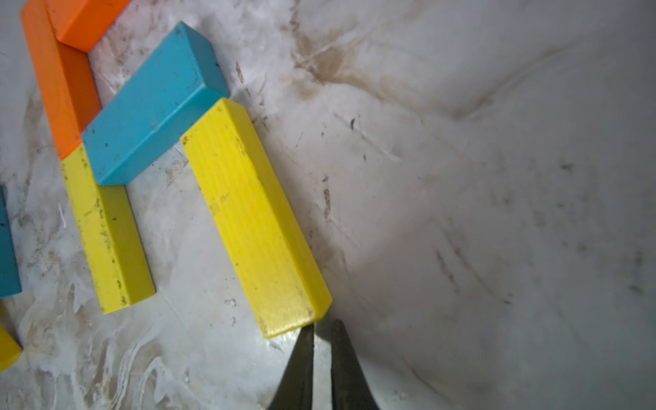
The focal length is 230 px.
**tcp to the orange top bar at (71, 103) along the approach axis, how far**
74 mm.

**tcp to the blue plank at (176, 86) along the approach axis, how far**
46 mm.

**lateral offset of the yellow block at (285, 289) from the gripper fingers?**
15 mm to the left or so.

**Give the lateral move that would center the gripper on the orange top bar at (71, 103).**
142 mm to the left or so.

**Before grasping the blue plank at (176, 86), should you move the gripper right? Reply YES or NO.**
NO.

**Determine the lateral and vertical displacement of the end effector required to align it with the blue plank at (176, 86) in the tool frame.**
It's 64 mm to the left and 86 mm up.

